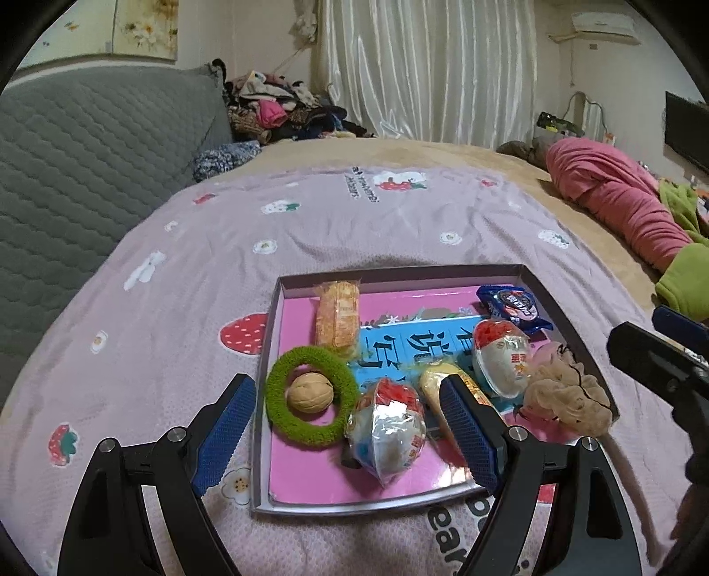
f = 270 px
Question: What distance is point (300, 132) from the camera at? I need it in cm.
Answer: 139.6 cm

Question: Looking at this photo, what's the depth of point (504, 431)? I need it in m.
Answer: 0.071 m

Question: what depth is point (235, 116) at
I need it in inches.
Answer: 47.5 in

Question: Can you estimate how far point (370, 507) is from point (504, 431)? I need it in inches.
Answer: 4.2 in

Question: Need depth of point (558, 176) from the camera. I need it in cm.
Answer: 61.9 cm

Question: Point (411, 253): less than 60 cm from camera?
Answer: yes

